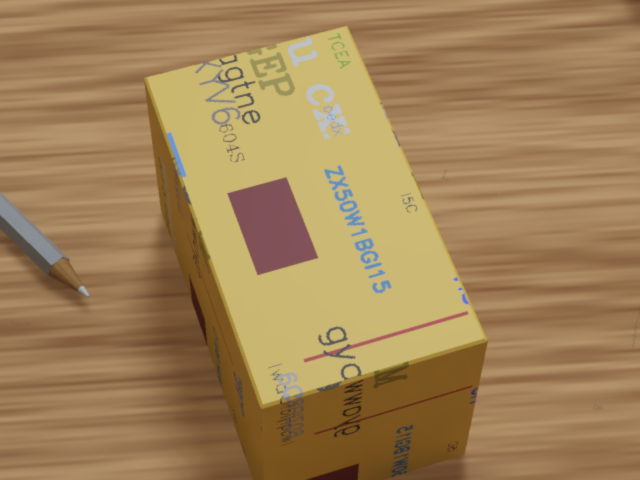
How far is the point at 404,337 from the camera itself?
0.44 metres

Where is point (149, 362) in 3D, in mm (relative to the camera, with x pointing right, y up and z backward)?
(-54, -39, -523)

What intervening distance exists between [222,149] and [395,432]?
0.10m

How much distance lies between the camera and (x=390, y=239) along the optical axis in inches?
18.12

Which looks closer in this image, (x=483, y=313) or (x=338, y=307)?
(x=338, y=307)

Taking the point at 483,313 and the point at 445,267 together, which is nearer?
the point at 445,267

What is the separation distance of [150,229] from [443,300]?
136 mm

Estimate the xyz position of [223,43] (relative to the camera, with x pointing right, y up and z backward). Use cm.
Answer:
(-3.5, 7.1, -59.2)

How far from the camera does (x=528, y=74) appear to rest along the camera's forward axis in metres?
0.59

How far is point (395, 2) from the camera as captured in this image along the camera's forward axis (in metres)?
0.60

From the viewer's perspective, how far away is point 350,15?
600 millimetres

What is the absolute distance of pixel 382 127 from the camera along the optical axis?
0.48 m

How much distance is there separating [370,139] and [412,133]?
95mm

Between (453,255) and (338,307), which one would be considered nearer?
(338,307)

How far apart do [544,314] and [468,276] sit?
0.03m

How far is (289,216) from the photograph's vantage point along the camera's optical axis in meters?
0.46

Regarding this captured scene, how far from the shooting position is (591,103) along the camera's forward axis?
580 mm
